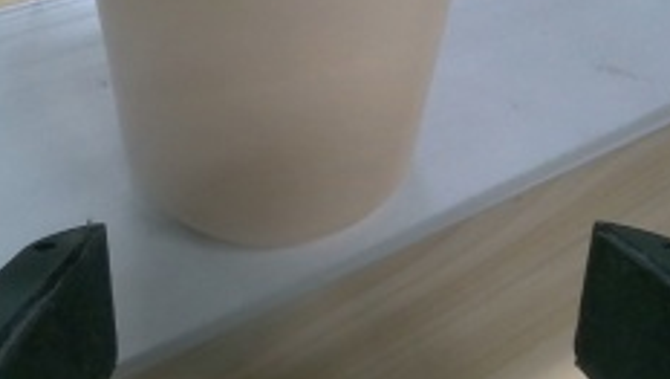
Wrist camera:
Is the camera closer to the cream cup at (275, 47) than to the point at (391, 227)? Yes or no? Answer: Yes
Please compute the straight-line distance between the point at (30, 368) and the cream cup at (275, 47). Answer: Straight line: 72 mm.
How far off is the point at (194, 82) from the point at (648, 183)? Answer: About 169 mm.
